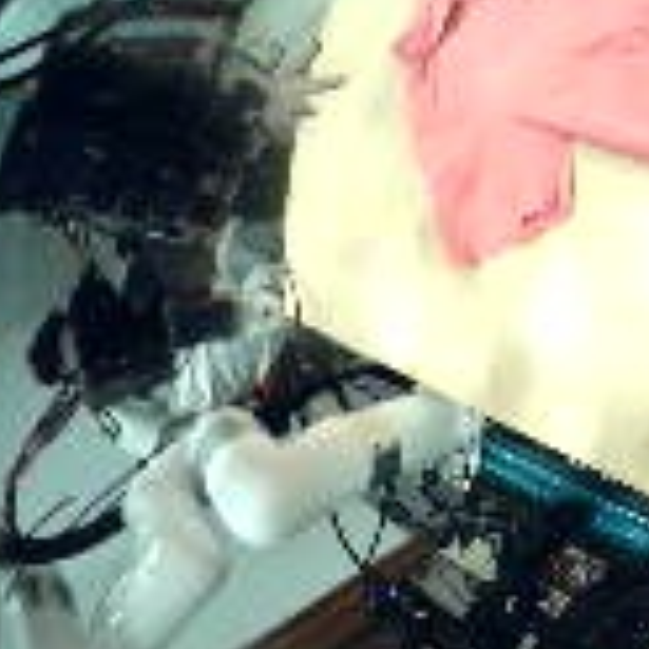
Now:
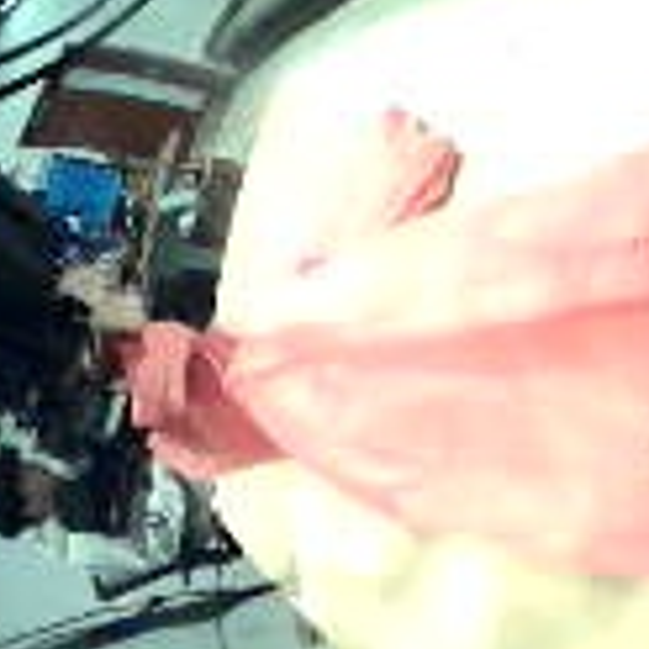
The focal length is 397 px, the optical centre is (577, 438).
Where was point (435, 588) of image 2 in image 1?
[559, 245]
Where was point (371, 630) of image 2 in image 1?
[479, 333]
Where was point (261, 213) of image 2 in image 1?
[358, 24]
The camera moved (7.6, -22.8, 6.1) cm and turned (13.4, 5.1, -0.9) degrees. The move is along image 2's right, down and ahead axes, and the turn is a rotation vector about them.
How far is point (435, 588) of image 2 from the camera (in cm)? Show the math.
Same point in image 1: (559, 245)
Lens distortion: too large to triangulate
Depth by eye ≈ 32.5 cm
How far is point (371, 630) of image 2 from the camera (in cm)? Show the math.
Same point in image 1: (479, 333)
Lens distortion: too large to triangulate
Depth by eye ≈ 37.9 cm
